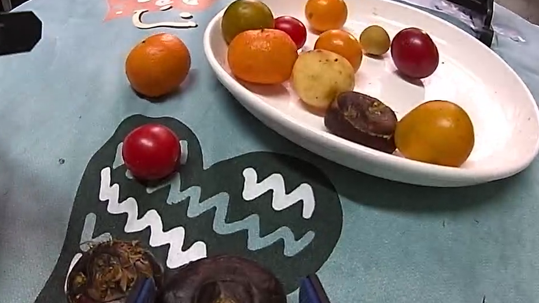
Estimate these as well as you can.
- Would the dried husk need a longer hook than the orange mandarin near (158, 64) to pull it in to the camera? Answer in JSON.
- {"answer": "no"}
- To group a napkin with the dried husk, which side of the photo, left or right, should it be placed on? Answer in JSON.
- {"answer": "left"}
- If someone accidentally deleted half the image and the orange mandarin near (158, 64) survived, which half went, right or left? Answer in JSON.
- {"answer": "right"}
